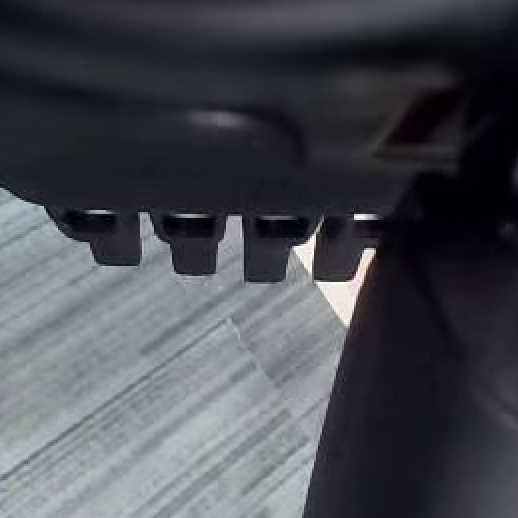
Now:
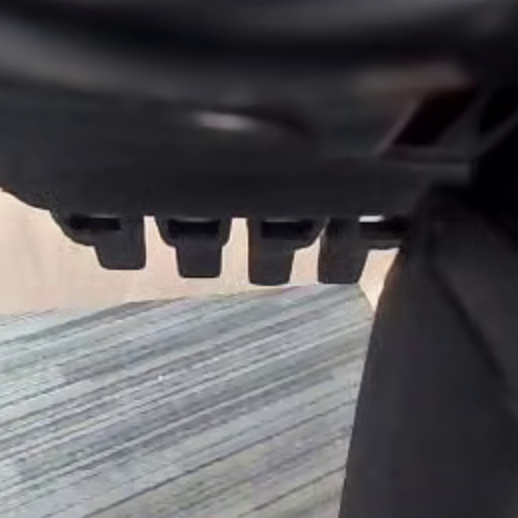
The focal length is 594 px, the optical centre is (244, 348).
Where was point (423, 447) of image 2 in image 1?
on the gripper
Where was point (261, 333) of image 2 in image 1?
hidden
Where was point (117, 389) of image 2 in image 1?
out of view
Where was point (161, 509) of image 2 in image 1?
out of view
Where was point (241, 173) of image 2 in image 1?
on the gripper
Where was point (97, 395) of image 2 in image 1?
out of view
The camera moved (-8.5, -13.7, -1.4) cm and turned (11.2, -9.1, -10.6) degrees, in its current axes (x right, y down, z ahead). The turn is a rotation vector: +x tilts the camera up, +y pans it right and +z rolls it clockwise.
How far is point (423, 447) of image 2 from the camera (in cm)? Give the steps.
Match in image 1: it moves with the camera, so can't triangulate
Estimated depth ≈ 5.4 cm
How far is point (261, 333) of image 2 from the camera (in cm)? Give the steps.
Match in image 1: hidden, so can't triangulate
Estimated depth ≈ 67.4 cm
